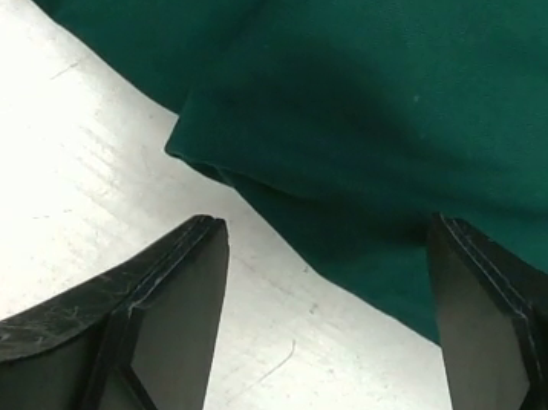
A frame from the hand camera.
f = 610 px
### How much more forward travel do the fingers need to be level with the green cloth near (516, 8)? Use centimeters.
5.0 centimeters

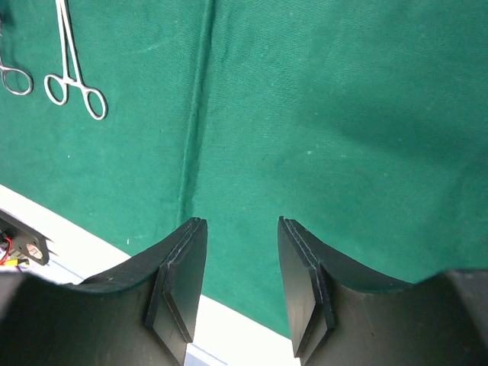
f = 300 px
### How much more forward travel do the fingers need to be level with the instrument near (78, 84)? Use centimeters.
15.4 centimeters

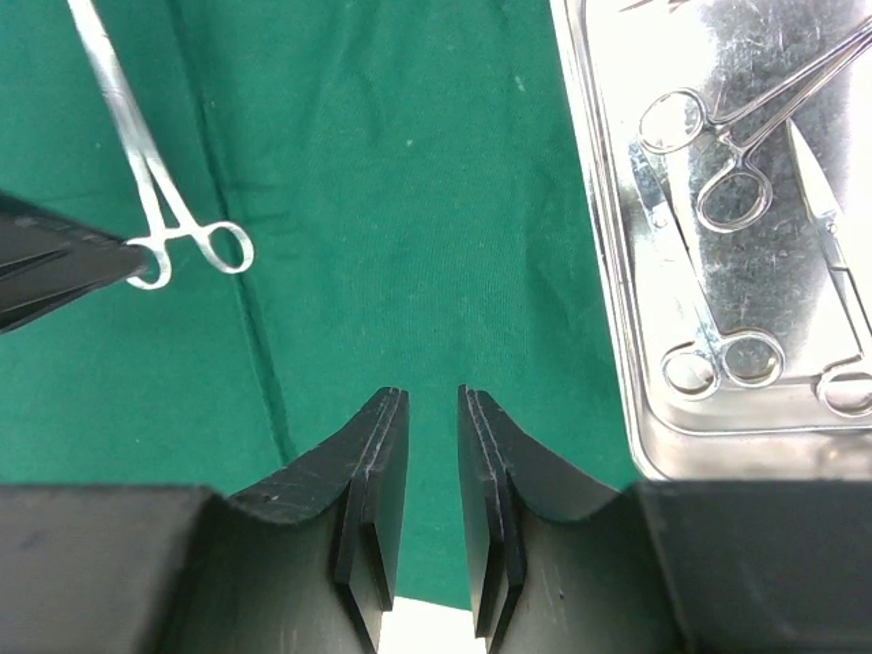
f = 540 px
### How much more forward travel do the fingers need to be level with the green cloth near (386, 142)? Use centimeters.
16.0 centimeters

